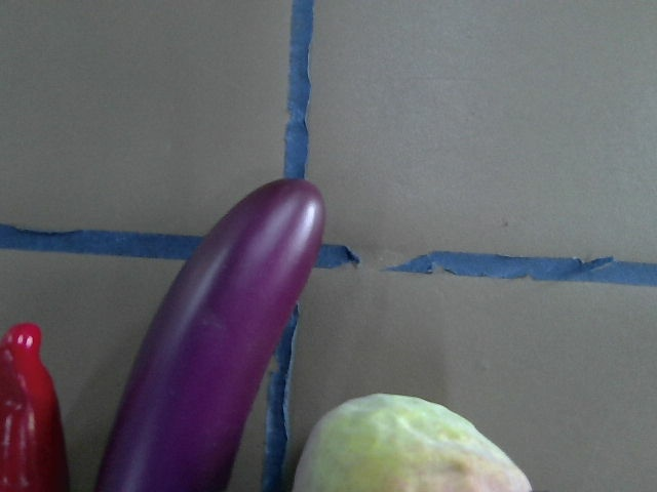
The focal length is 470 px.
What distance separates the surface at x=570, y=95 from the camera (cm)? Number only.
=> 22.2
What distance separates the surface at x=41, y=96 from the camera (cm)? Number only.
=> 20.3
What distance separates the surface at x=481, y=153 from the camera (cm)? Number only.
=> 21.3
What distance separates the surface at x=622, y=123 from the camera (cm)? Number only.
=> 22.1
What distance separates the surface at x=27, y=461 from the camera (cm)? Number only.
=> 15.0
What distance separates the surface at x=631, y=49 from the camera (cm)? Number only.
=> 22.9
